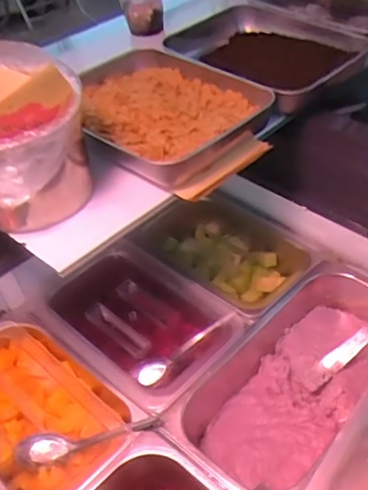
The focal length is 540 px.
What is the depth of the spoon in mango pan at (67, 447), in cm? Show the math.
Opposite edges: (16, 450), (160, 424)
True size ≈ 16.1 cm
Apparent size = √((160 − 16)² + (450 − 424)²) = 146 px
Distance from the camera = focal length × true size / apparent size = 540 × 16.1 / 146 = 59.5 cm
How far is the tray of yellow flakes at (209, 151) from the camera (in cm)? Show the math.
Opposite edges: (84, 124), (266, 124)
True size ≈ 21.8 cm
Apparent size = 266 − 84 = 182 px
Distance from the camera = focal length × true size / apparent size = 540 × 21.8 / 182 = 64.7 cm
